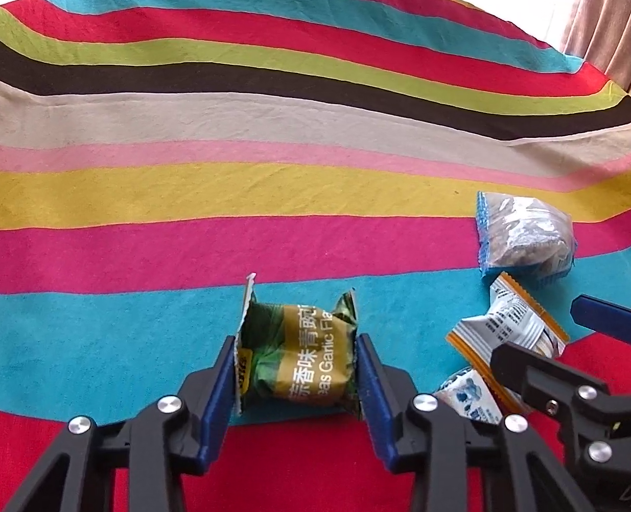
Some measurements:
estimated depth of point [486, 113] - 12.8 inches
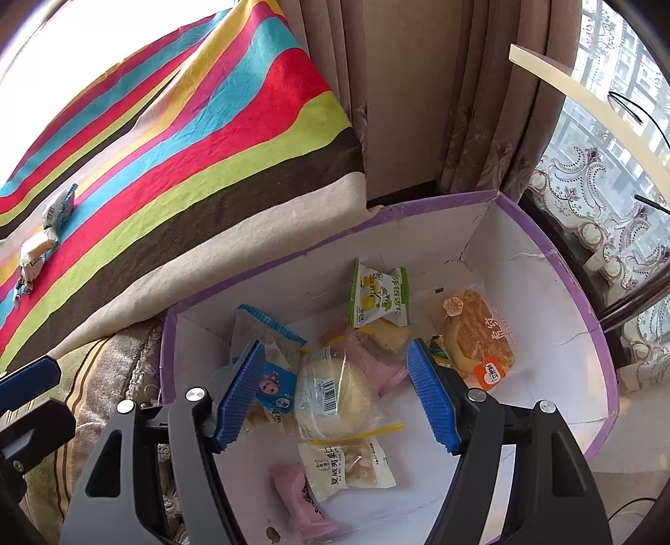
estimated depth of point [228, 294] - 7.4 inches
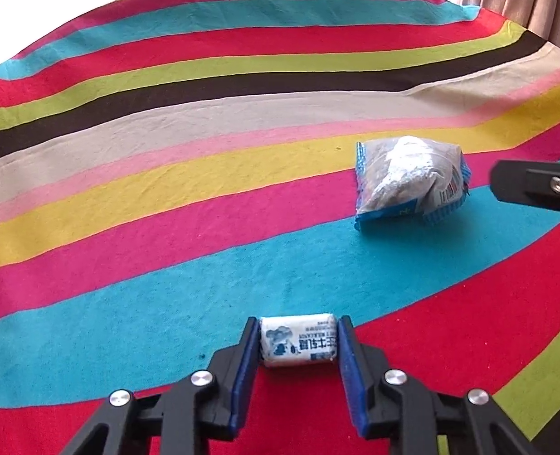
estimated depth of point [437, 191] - 5.4 inches
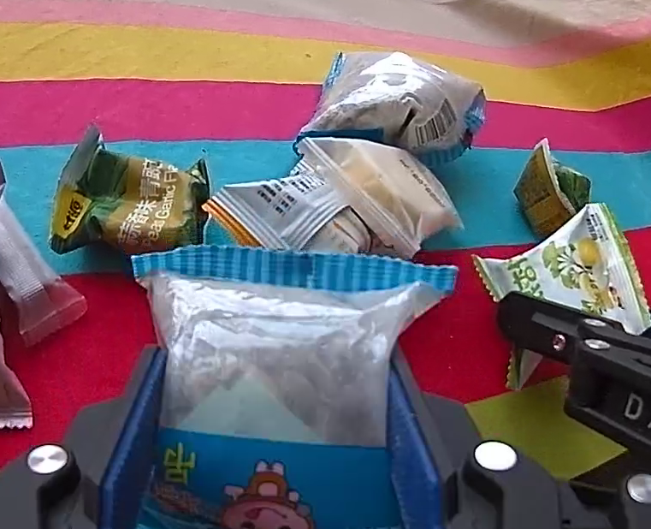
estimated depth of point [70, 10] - 9.3 inches
